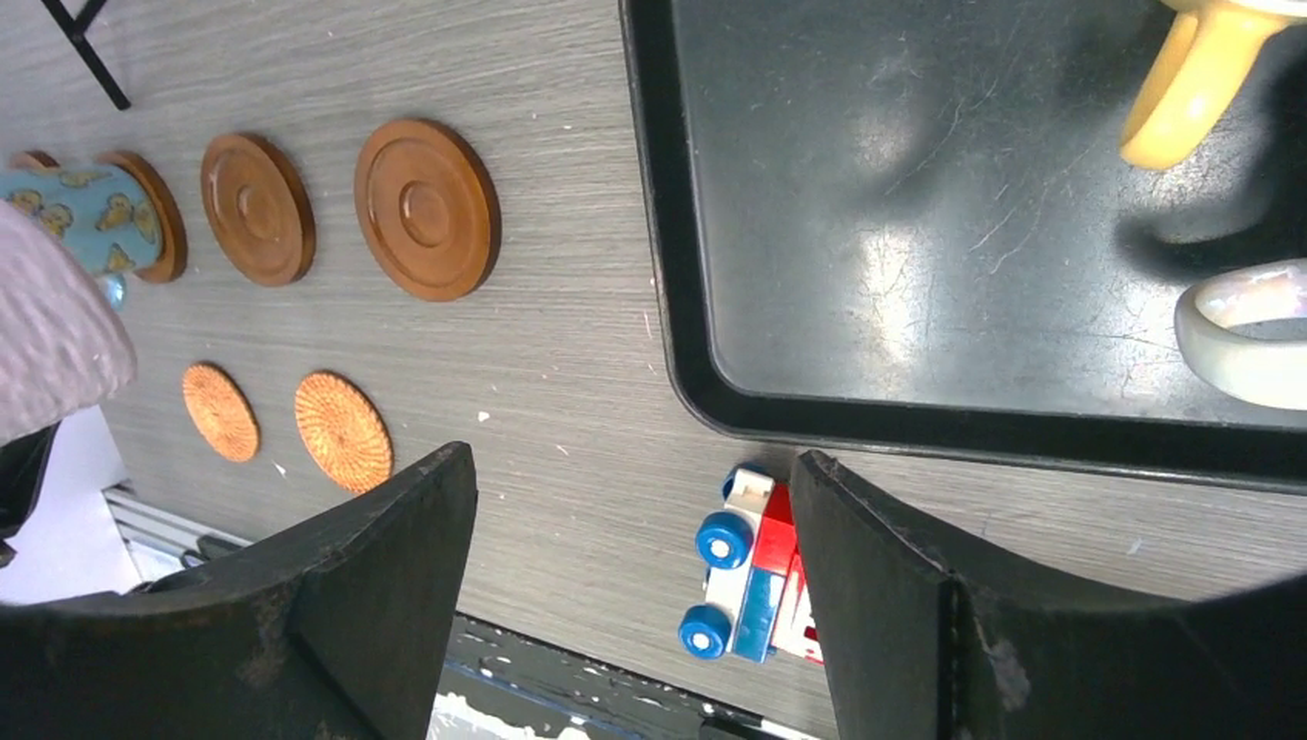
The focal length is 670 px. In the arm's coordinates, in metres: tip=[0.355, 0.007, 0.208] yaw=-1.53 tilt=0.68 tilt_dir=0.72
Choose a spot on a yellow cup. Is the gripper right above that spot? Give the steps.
Yellow cup: at (1159, 147)
Where the gripper would land: (829, 284)
Error right in the image: about 0.100 m
Error up in the image: about 0.065 m
Image right, in the arm's axes = (cos(yaw), sin(yaw)) = (cos(-1.53), sin(-1.53)) = (0.041, -0.999)
Image up, in the arm's axes = (-sin(yaw), cos(yaw)) = (0.999, 0.041)
Move = error right * image right + error up * image up = 0.100 * (0.041, -0.999) + 0.065 * (0.999, 0.041) = (0.069, -0.097) m
New position = tip + move = (0.355, 0.007) + (0.069, -0.097) = (0.424, -0.090) m
Distance to move = sqrt(0.069^2 + (-0.097)^2) = 0.119 m
Lined up (within 0.02 m)? 0.119 >= 0.02, so no
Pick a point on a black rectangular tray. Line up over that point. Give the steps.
Black rectangular tray: at (928, 262)
Where the gripper would land: (829, 284)
Error right in the image: about 0.042 m
Error up in the image: about 0.014 m
Image right, in the arm's axes = (cos(yaw), sin(yaw)) = (cos(-1.53), sin(-1.53)) = (0.041, -0.999)
Image up, in the arm's axes = (-sin(yaw), cos(yaw)) = (0.999, 0.041)
Move = error right * image right + error up * image up = 0.042 * (0.041, -0.999) + 0.014 * (0.999, 0.041) = (0.016, -0.041) m
New position = tip + move = (0.355, 0.007) + (0.016, -0.041) = (0.371, -0.034) m
Distance to move = sqrt(0.016^2 + (-0.041)^2) = 0.044 m
Lined up before the move (within 0.02 m)? 0.044 >= 0.02, so no
